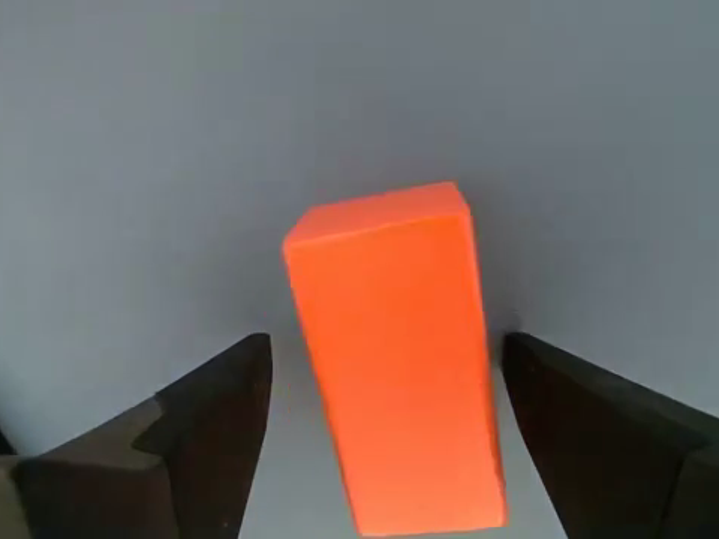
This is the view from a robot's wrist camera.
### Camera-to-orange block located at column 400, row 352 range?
8.6 centimeters

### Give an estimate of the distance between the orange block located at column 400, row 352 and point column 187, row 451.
3.9 centimeters

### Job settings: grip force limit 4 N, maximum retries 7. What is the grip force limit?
The grip force limit is 4 N.

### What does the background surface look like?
Plain, smooth and grey

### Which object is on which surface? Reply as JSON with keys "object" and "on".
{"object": "orange block", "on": "grey surface"}

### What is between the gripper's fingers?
An orange block

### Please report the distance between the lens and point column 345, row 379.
8.9 centimeters

